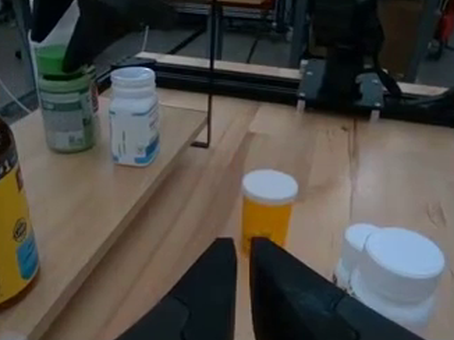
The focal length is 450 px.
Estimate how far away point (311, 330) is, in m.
0.07
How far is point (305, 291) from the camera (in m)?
0.08
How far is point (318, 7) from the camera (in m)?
0.61
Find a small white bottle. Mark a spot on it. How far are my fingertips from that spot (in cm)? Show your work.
Where the fingertips would meet: pixel (249, 263), depth ~ 11.0 cm
Small white bottle: pixel (135, 98), depth ~ 39.7 cm
Ahead = object depth - fingertip depth = 39.7 - 11.0 = 28.7 cm
Right of the fingertips ~ -7.3 cm
Down from the fingertips ~ -9.5 cm
Distance = sqrt(ahead**2 + right**2 + down**2) = sqrt(28.7**2 + (-7.3)**2 + (-9.5)**2) = 31.1 cm
